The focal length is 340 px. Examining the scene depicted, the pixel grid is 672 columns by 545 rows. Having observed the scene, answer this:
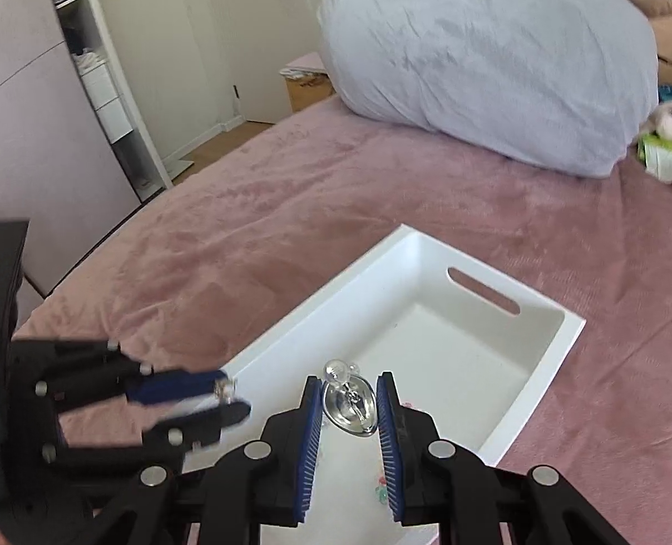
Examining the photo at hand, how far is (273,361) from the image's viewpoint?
251mm

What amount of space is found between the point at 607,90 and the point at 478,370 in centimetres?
41.0

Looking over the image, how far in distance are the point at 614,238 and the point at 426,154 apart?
33.8 cm

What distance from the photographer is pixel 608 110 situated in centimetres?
31.4

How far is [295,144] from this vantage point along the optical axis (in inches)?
23.76

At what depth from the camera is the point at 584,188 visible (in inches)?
17.69

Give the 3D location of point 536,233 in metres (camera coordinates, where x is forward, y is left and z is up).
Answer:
(0.402, -0.268, 0.058)

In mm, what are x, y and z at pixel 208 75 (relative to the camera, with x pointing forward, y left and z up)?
(1976, 894, 1385)

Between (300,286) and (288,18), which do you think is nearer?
(300,286)

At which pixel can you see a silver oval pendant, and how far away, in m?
[351,406], 0.131 m

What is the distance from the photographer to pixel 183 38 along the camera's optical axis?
5.551 ft

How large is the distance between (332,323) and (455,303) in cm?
12.6

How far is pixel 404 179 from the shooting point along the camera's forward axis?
0.508 meters

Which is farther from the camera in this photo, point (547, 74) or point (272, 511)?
point (547, 74)

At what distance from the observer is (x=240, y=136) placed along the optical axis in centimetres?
213.3

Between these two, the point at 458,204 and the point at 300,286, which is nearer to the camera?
the point at 300,286

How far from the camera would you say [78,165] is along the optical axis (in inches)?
46.19

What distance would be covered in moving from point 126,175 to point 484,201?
160.7 centimetres
